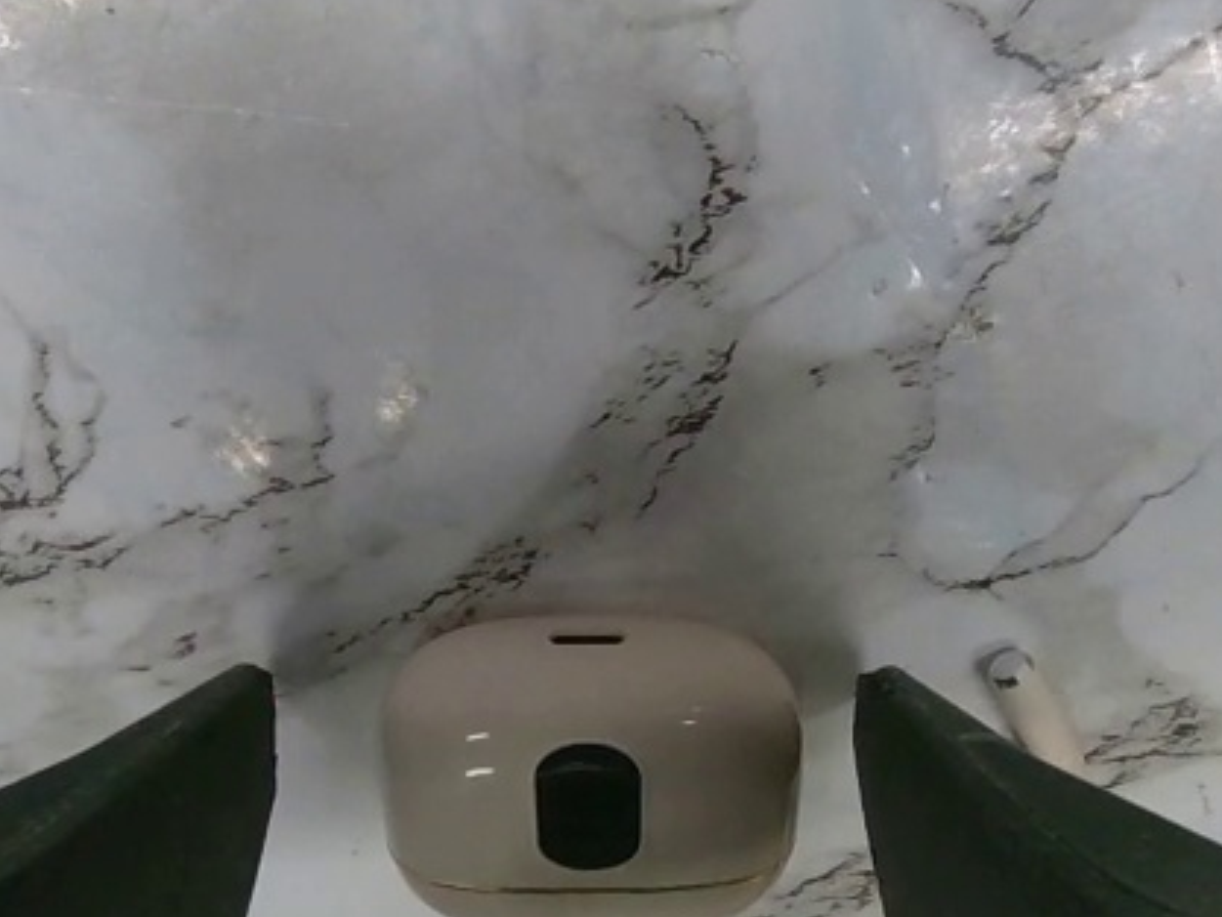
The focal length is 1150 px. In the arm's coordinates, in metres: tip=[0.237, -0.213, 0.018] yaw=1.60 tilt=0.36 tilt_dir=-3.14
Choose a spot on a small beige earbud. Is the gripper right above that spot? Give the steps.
Small beige earbud: pixel (1032, 710)
Spot straight below the gripper: (565, 688)
Error right in the image ≈ 0.064 m
Error up in the image ≈ -0.007 m
Image right, in the arm's axes = (cos(yaw), sin(yaw)) = (cos(1.60), sin(1.60)) = (-0.029, 1.000)
Image up, in the arm's axes = (-sin(yaw), cos(yaw)) = (-1.000, -0.029)
Move = error right × image right + error up × image up = 0.064 × (-0.029, 1.000) + (-0.007) × (-1.000, -0.029) = (0.005, 0.064) m
New position = tip + move = (0.237, -0.213) + (0.005, 0.064) = (0.242, -0.149) m
Length of the move = √(0.005² + 0.064²) = 0.064 m
Lined up (within 0.02 m)? 0.064 ≥ 0.02, so no
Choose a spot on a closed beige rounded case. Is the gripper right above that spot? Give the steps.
Closed beige rounded case: pixel (593, 771)
Spot straight below the gripper: (565, 688)
Error right in the image ≈ 0.004 m
Error up in the image ≈ 0.001 m
Image right, in the arm's axes = (cos(yaw), sin(yaw)) = (cos(1.60), sin(1.60)) = (-0.029, 1.000)
Image up, in the arm's axes = (-sin(yaw), cos(yaw)) = (-1.000, -0.029)
Move = error right × image right + error up × image up = 0.004 × (-0.029, 1.000) + 0.001 × (-1.000, -0.029) = (-0.001, 0.004) m
New position = tip + move = (0.237, -0.213) + (-0.001, 0.004) = (0.236, -0.209) m
Length of the move = √((-0.001)² + 0.004²) = 0.004 m
Lined up (within 0.02 m)? 0.004 < 0.02, so yes
